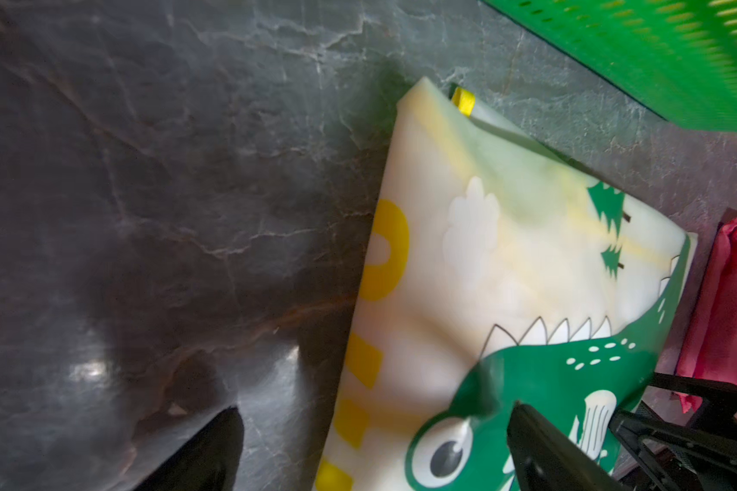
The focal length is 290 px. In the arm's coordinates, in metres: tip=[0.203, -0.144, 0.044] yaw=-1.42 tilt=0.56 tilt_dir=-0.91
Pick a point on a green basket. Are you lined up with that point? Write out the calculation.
Green basket: pixel (699, 58)
Where the gripper would land: (376, 420)
Offset right in the image ≈ 0.146 m
Offset up in the image ≈ 0.119 m
Image right, in the arm's axes = (cos(yaw), sin(yaw)) = (cos(-1.42), sin(-1.42)) = (0.150, -0.989)
Image up, in the arm's axes = (-sin(yaw), cos(yaw)) = (0.989, 0.150)
Move = offset right × image right + offset up × image up = 0.146 × (0.150, -0.989) + 0.119 × (0.989, 0.150) = (0.140, -0.127) m
New position = tip + move = (0.203, -0.144) + (0.140, -0.127) = (0.343, -0.271) m
Distance to move = √(0.140² + (-0.127)²) = 0.189 m
Lined up (within 0.02 m)? 0.189 ≥ 0.02, so no
